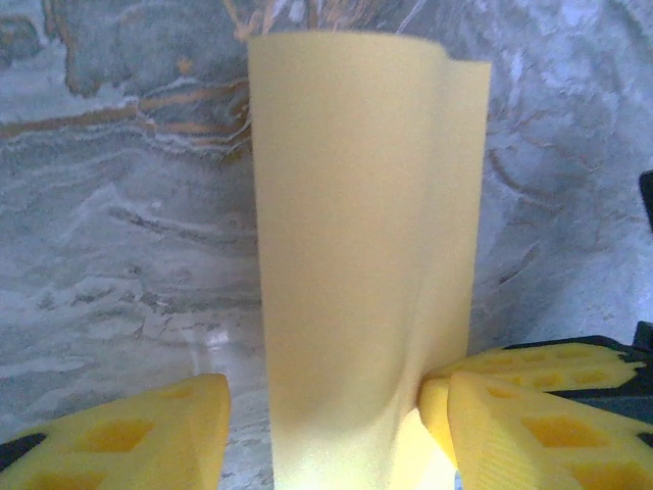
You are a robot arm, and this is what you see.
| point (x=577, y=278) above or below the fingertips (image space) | Above |
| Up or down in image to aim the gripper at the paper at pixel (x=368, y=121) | Up |
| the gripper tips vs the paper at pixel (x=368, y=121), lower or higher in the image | Lower |
